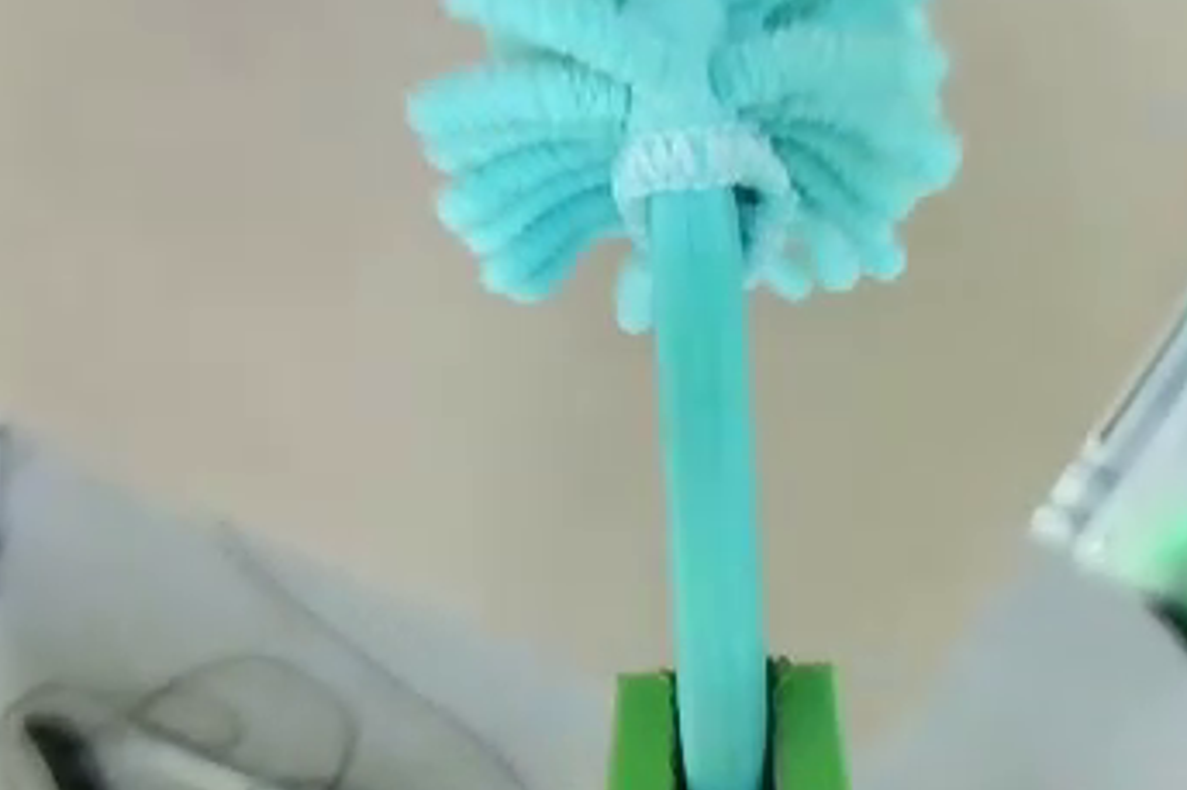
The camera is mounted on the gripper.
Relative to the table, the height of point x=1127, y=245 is 0.0 cm.
